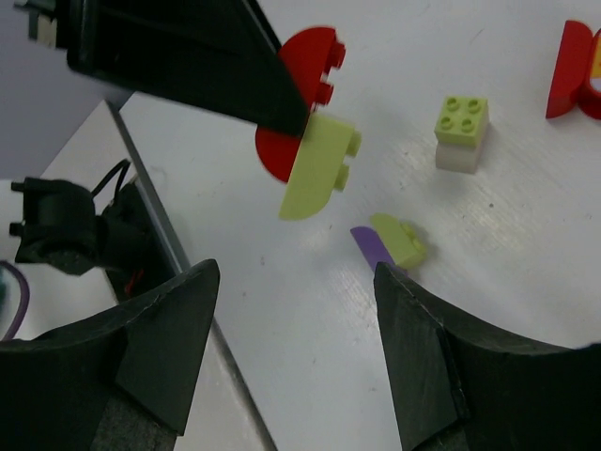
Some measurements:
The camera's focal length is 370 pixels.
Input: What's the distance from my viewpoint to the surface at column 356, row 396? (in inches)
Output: ~12.2 in
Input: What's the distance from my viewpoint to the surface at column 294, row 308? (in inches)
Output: ~14.1 in
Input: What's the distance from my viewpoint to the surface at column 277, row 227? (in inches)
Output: ~15.3 in
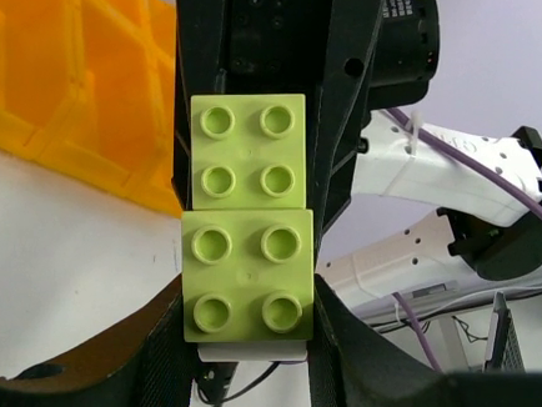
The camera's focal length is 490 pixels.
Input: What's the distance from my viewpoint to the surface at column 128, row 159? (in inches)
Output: ~20.9 in
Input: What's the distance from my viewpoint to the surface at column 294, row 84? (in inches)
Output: ~8.2 in
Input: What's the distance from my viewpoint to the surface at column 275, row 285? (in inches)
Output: ~4.8 in
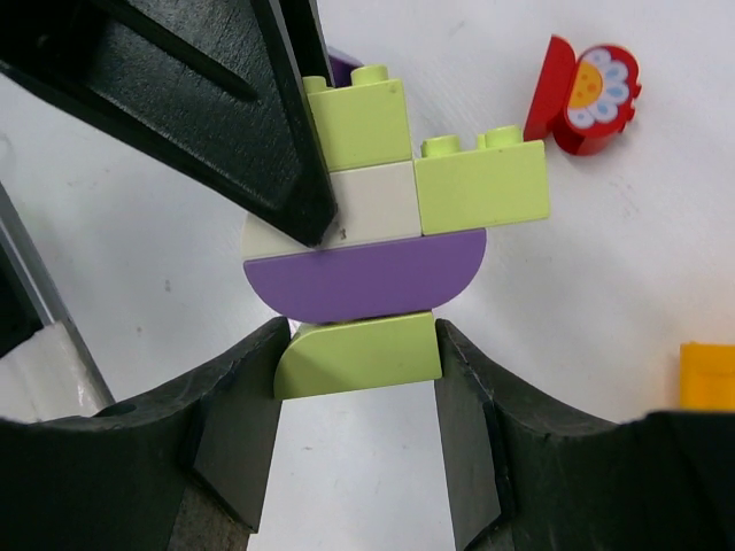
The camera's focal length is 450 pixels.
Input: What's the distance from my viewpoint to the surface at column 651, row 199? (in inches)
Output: ~11.5 in
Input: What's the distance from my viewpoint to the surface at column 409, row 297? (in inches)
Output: ~4.6 in
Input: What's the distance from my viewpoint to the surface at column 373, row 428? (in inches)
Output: ~12.0 in
